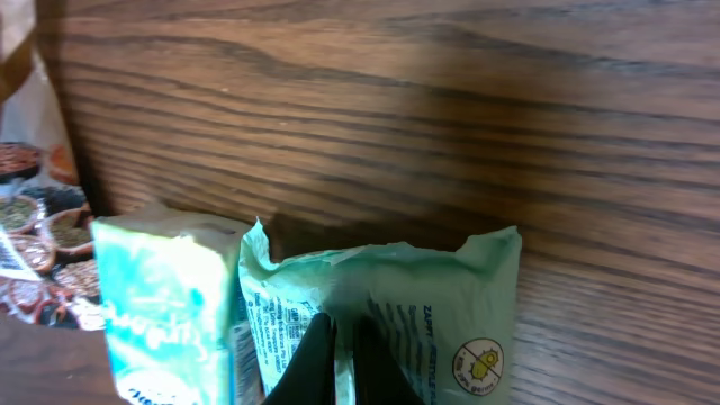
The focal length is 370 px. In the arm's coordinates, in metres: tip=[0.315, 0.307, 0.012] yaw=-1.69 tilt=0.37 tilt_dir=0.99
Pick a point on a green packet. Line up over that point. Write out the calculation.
Green packet: at (435, 296)
Going straight down, the gripper lands at: (356, 334)
Error right in the picture ≈ 0.020 m
Error up in the picture ≈ 0.016 m
Picture right, in the arm's axes = (cos(yaw), sin(yaw)) = (cos(-1.69), sin(-1.69)) = (-0.119, -0.993)
Picture up, in the arm's axes = (-sin(yaw), cos(yaw)) = (0.993, -0.119)
Move = error right · picture right + error up · picture up = 0.020 · (-0.119, -0.993) + 0.016 · (0.993, -0.119) = (0.014, -0.022) m
New position = tip + move = (0.315, 0.307) + (0.014, -0.022) = (0.329, 0.285) m
Distance to move = √(0.014² + (-0.022)²) = 0.026 m
Lined up already (within 0.02 m)? 0.026 ≥ 0.02, so no
